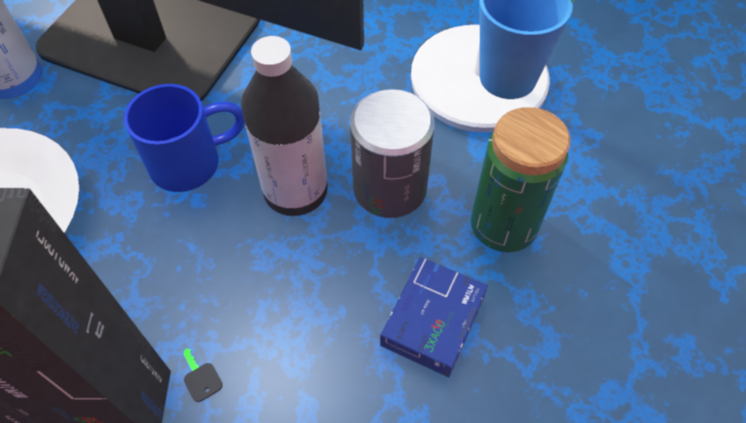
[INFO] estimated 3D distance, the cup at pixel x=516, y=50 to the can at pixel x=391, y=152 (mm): 130
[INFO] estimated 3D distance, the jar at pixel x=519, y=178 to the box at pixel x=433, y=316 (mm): 140
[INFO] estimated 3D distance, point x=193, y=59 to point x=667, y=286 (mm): 549
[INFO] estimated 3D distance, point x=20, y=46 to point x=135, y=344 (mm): 405
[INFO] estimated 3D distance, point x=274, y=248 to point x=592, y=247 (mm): 303
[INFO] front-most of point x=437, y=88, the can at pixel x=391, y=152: can at pixel x=391, y=152
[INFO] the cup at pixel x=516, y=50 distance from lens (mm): 529
